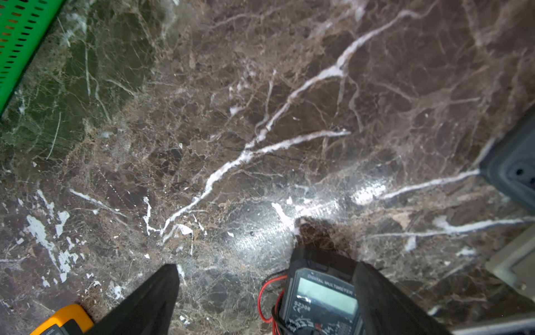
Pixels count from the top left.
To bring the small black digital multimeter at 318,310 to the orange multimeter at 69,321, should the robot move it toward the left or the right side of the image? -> left
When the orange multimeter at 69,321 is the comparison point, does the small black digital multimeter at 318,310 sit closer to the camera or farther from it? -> closer
